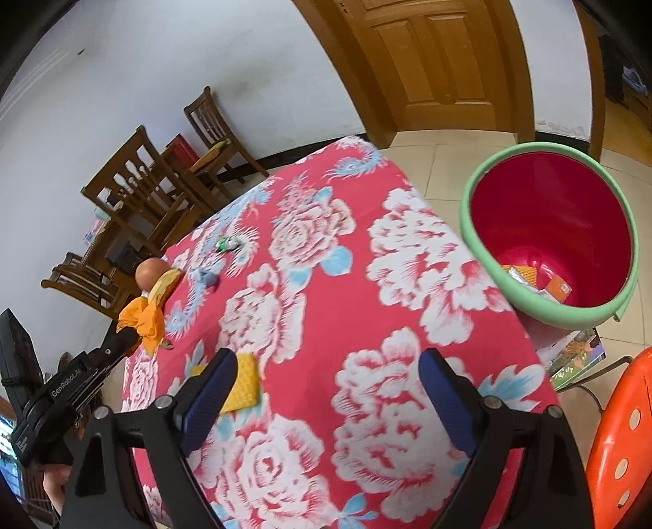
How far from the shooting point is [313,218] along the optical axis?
1.002 ft

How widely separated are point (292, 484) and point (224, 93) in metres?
2.03

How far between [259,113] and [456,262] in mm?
1796

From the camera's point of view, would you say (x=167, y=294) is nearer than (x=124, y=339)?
No

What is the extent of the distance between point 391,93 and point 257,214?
1.38 metres

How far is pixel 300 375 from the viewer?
0.646 feet

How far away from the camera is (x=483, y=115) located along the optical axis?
0.97 metres

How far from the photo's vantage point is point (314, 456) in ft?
0.50

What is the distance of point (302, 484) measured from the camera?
0.466 ft

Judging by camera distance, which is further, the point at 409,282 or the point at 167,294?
the point at 167,294

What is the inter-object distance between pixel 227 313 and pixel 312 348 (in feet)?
0.43

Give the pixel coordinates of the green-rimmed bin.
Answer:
(548,313)

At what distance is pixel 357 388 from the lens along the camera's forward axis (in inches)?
6.74

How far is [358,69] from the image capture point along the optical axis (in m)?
0.98

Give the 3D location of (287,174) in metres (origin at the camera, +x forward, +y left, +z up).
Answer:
(0.418, 0.070, 0.195)

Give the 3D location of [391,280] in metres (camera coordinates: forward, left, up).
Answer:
(0.207, -0.055, 0.002)

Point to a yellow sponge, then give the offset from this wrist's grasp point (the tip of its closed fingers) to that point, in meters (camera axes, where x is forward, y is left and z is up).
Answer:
[244,383], offset (0.068, 0.073, -0.051)

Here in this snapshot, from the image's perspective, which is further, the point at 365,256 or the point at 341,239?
the point at 341,239

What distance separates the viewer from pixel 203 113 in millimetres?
1415
